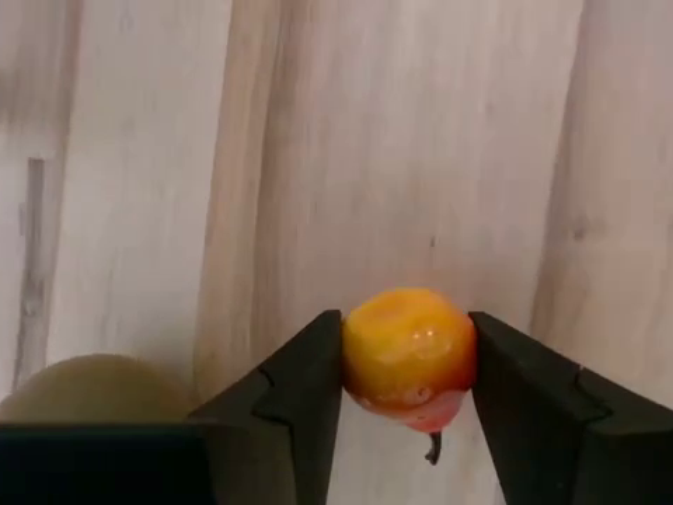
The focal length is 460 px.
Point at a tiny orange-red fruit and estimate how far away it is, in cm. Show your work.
Pixel: (410, 335)
Edge pixels: (352, 311), (462, 399)
Apparent size = sqrt((462 - 352)^2 + (399 - 311)^2) = 141 px
Actual size ≈ 2.8 cm
Depth = focal length * actual size / apparent size = 460 * 2.8 / 141 = 9.1 cm
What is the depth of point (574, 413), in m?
0.061
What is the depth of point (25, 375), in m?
0.130
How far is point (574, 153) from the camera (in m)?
0.119
